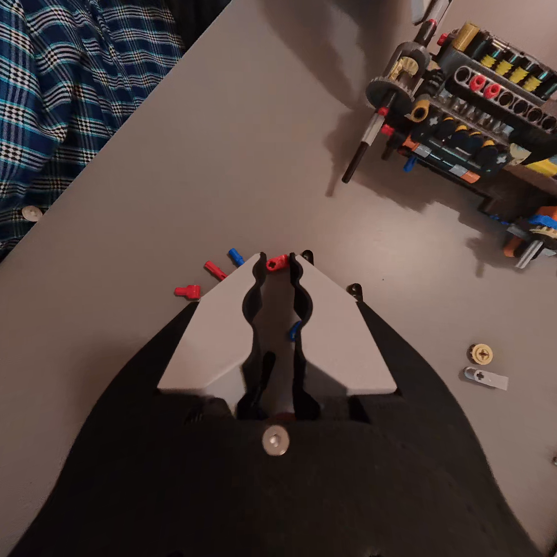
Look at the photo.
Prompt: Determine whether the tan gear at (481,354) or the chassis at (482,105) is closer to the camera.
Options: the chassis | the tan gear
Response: the chassis

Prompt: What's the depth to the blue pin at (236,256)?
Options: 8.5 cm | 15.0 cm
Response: 15.0 cm

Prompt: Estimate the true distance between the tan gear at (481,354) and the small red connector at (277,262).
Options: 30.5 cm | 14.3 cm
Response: 14.3 cm

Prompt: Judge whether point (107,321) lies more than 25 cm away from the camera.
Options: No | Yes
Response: No

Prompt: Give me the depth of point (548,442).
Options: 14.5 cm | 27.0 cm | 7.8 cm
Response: 14.5 cm

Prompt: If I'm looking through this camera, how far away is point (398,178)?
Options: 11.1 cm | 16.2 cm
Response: 16.2 cm

